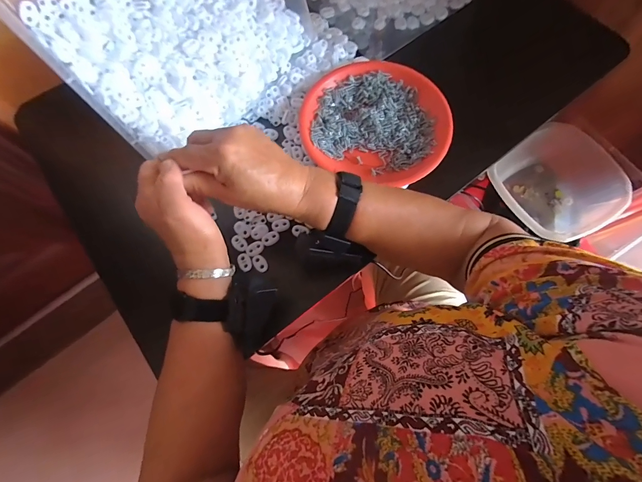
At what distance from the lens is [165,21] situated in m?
0.39

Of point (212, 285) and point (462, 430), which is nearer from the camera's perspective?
point (462, 430)

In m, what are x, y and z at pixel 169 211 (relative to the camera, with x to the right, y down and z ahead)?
(-0.130, -0.025, 0.273)

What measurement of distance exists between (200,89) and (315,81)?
158 mm

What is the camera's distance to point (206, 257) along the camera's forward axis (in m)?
0.29

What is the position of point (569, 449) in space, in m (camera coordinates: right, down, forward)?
(0.114, 0.096, 0.145)

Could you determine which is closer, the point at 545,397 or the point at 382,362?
the point at 545,397

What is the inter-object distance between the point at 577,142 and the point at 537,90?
5.48 inches

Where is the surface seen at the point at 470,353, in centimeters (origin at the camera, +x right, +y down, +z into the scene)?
(9.9, 7.4, 20.9)

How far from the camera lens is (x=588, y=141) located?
1.948ft

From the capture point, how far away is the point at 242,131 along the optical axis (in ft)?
0.95

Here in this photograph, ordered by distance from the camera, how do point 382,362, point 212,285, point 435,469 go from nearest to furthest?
point 435,469 < point 382,362 < point 212,285

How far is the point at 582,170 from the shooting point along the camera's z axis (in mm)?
613

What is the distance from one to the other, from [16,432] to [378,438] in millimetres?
1551

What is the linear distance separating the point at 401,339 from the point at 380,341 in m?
0.02

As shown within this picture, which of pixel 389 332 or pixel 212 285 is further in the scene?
pixel 212 285

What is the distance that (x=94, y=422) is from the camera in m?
1.31

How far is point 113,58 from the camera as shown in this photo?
0.37 metres

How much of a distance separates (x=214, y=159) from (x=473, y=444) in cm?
27.4

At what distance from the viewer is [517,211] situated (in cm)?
56.6

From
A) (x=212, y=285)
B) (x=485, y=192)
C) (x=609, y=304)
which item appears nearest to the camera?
(x=609, y=304)

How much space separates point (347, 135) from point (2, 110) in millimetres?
524

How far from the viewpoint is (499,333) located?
22.8cm
